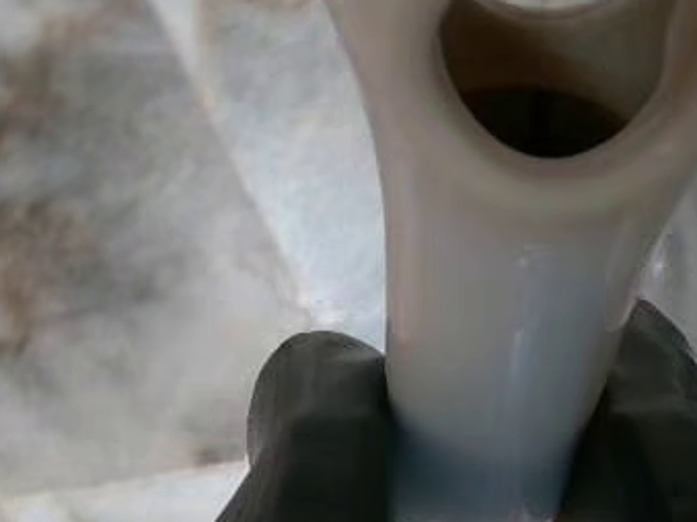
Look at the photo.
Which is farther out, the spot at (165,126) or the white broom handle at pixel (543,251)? The spot at (165,126).
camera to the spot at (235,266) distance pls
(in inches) Somewhere near 26.3 in.
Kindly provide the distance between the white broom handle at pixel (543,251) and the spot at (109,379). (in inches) I'd say 26.8 in.
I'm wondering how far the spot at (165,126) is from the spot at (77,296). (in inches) approx 6.2 in
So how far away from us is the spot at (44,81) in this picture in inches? Estimated at 26.4 in.
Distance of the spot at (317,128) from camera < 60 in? Yes.
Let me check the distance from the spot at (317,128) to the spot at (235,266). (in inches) 4.9 in or so.
